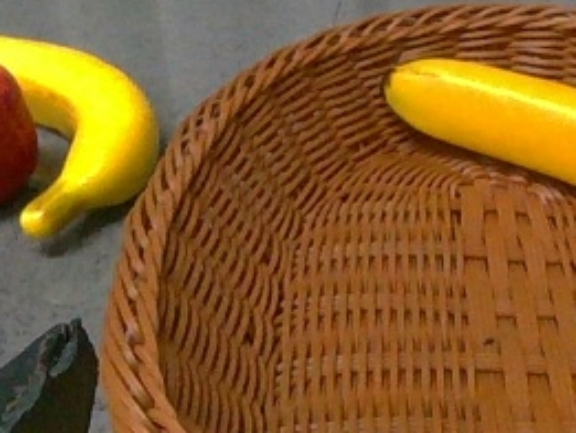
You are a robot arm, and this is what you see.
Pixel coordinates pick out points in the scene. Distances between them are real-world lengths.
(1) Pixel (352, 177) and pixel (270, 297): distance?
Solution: 9.1cm
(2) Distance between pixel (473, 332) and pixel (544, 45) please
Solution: 16.1cm
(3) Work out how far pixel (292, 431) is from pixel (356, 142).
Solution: 16.3cm
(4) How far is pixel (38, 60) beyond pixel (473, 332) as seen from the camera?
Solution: 14.0cm
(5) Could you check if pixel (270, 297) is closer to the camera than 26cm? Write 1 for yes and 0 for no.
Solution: 0
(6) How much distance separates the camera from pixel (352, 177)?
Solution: 39.4cm
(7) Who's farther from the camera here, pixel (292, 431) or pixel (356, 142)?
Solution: pixel (356, 142)
